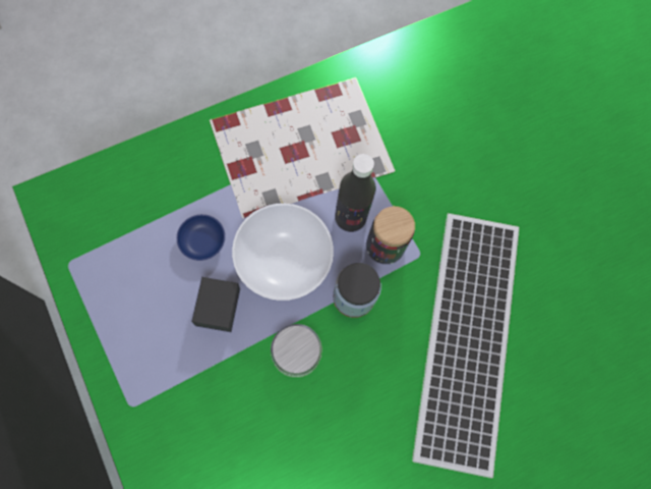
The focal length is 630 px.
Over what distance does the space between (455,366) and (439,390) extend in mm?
49

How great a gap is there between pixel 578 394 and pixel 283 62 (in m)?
1.353

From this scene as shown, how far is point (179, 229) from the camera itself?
3.622 ft

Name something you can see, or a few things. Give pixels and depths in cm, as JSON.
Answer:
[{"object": "bowl", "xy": [200, 237], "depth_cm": 112.0}, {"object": "box", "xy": [216, 305], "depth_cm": 104.2}, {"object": "keyboard", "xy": [467, 347], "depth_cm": 107.5}]

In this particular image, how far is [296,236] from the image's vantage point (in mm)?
1125

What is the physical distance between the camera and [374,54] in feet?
4.120

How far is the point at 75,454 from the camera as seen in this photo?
1.435 meters

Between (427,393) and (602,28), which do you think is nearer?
(427,393)

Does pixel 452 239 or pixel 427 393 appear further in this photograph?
pixel 452 239

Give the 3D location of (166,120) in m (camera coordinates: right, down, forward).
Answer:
(-0.485, -0.377, 1.907)

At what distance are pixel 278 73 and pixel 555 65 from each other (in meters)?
0.949

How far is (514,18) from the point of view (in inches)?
50.98

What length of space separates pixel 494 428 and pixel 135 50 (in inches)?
62.01

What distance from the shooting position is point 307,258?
1116 mm

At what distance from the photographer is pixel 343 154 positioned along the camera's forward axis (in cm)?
118.5

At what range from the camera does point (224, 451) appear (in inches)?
40.19

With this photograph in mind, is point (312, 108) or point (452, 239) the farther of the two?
point (312, 108)

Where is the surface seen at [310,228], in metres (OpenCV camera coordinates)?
(-0.026, -0.028, 1.108)
